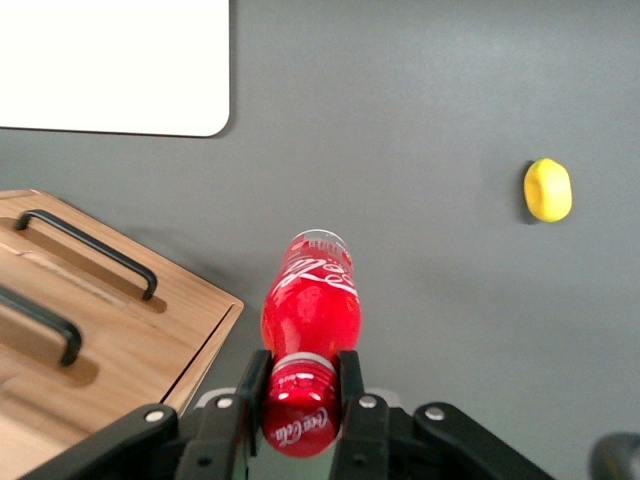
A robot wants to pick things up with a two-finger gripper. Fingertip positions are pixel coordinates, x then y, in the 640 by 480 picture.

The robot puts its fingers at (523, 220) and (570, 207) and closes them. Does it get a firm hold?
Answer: Yes

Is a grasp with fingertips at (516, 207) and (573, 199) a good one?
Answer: Yes

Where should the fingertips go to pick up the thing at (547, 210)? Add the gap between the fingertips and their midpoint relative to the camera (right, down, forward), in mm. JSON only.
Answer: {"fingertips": [[516, 195], [573, 188]], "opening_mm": 78, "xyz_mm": [300, -66, 521]}

